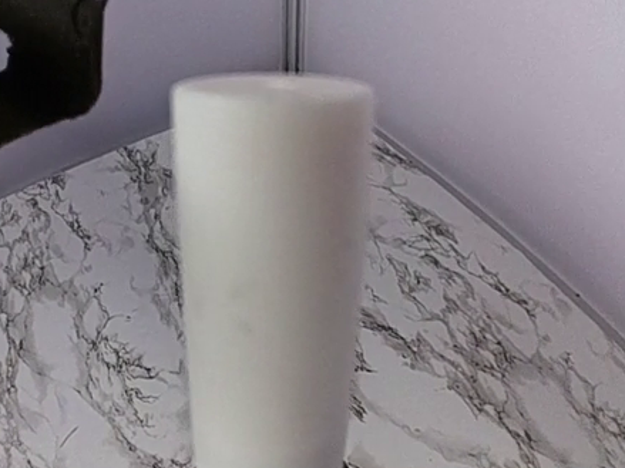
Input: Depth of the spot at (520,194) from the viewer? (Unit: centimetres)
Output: 64.0 centimetres
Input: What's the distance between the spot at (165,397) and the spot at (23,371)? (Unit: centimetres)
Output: 16.9 centimetres
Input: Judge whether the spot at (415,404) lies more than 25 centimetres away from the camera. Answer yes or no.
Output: Yes
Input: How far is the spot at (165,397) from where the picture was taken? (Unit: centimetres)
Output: 46.0 centimetres
